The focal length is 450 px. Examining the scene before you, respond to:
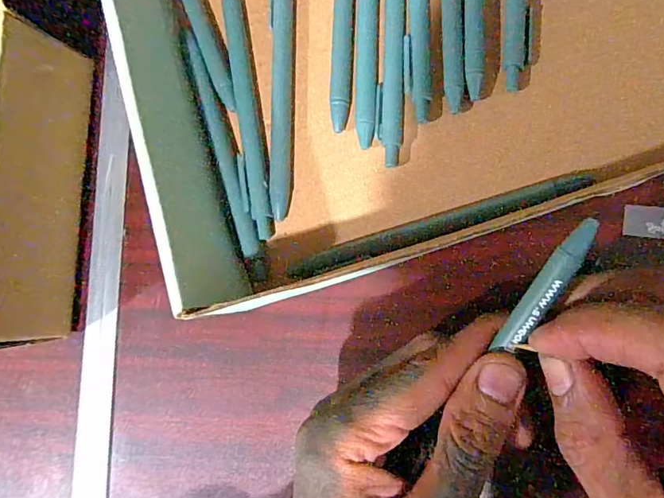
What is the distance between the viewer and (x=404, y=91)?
0.218 meters

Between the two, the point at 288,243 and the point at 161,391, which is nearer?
the point at 288,243

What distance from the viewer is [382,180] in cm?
22.5

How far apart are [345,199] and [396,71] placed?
6.9 centimetres

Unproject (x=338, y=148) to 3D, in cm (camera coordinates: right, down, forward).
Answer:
(0.4, -5.3, 23.3)

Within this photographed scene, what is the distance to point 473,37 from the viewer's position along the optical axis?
211 millimetres

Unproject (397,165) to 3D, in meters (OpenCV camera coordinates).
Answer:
(0.033, -0.043, 0.222)

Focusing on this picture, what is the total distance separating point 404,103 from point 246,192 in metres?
0.092

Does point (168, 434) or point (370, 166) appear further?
point (168, 434)

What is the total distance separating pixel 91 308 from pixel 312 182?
0.137 metres

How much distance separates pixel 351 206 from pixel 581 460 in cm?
14.6

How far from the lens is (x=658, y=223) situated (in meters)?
0.187

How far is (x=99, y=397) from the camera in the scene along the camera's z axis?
266mm

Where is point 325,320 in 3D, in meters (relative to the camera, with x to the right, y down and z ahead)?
(-0.002, 0.036, 0.235)

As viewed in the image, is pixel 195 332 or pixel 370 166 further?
pixel 195 332

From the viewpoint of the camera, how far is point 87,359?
26.7 centimetres

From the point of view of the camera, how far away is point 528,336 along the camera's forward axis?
0.152 m

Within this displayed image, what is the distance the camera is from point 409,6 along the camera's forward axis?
22.1 cm

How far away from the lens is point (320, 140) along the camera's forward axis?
0.776 feet

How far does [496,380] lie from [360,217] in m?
0.106

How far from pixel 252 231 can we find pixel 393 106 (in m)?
0.095
